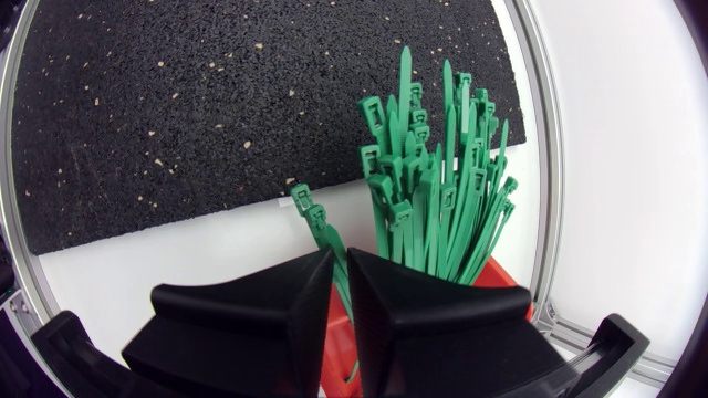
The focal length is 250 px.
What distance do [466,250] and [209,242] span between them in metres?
0.176

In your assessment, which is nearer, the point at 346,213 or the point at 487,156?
the point at 487,156

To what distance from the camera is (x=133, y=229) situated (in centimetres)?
12.9

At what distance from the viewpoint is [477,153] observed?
113 millimetres

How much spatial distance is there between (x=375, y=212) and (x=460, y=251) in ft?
0.240

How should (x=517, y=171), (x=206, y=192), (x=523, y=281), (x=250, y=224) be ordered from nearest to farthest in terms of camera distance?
(x=206, y=192), (x=250, y=224), (x=517, y=171), (x=523, y=281)

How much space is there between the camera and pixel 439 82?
20.8 centimetres

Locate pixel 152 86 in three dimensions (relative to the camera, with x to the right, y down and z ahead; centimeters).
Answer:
(-13.1, -6.8, 12.5)

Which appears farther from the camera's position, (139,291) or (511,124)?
(511,124)

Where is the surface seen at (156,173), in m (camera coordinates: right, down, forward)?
(-0.124, -0.009, 0.134)

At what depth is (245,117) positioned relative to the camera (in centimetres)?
15.3

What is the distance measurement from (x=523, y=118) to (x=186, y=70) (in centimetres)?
37.3

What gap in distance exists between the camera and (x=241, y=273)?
0.563ft

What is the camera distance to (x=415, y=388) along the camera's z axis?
1.05 inches

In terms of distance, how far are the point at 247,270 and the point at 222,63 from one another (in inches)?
5.93

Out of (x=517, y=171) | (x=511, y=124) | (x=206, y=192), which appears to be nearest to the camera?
(x=206, y=192)

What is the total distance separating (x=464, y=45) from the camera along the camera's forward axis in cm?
21.9

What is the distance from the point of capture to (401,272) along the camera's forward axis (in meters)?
0.067

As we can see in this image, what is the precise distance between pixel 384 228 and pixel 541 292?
18.37 inches

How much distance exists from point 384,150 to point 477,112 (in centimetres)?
6.2

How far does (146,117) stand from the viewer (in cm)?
12.6

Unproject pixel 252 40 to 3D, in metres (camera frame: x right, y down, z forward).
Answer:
(-0.064, -0.103, 0.148)

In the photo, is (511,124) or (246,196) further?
(511,124)
